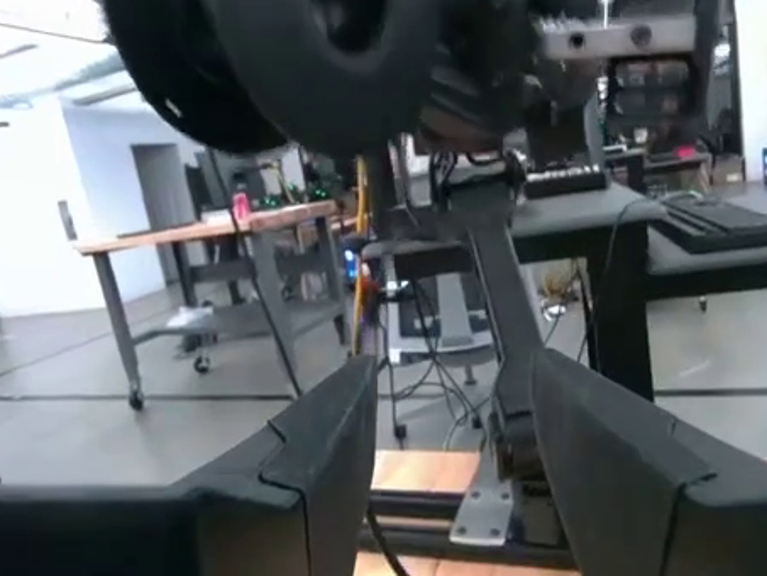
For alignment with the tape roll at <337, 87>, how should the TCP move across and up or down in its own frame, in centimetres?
2.4 to the left and 5.4 up
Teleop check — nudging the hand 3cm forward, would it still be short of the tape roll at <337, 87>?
no
